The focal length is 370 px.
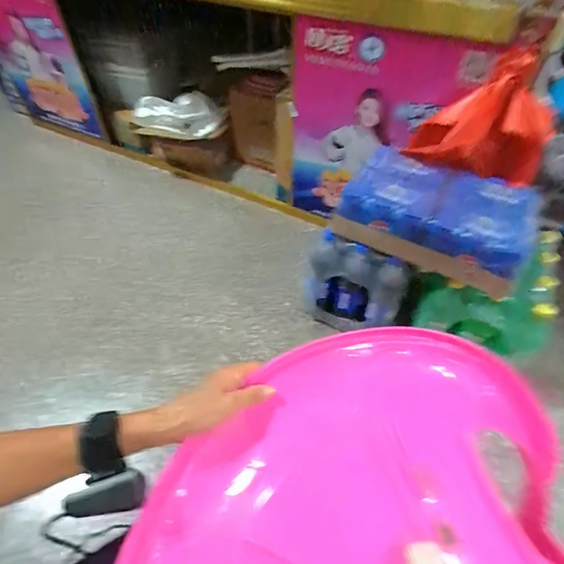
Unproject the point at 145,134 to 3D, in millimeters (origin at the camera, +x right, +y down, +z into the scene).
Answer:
(-523, -569, 1418)

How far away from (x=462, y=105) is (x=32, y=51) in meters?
1.652

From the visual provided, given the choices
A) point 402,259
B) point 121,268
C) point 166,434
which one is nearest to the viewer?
point 166,434

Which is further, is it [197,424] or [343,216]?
[343,216]

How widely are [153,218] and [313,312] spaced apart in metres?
0.739

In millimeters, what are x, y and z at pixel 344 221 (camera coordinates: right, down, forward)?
(137, -132, 805)

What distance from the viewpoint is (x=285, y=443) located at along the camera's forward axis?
413mm

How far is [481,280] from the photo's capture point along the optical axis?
0.741m

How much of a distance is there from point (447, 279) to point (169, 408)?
0.630 metres

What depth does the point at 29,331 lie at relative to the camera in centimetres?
102.9

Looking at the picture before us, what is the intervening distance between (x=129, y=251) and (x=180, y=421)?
3.248 ft

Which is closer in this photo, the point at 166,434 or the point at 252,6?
the point at 166,434

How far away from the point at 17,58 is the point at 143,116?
72.0 cm

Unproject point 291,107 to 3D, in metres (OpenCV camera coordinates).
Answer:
(0.028, -0.525, 1.111)

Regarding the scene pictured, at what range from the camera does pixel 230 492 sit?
1.256 ft

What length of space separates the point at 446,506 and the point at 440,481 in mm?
22

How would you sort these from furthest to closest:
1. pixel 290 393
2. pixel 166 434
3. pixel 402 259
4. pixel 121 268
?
pixel 121 268
pixel 402 259
pixel 290 393
pixel 166 434

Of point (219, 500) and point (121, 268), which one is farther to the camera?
point (121, 268)

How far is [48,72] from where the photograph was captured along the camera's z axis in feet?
4.903

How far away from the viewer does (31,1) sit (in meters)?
1.410

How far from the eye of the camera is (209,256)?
1.207 m

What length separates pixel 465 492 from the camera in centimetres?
39.1

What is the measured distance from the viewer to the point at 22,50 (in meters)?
1.541
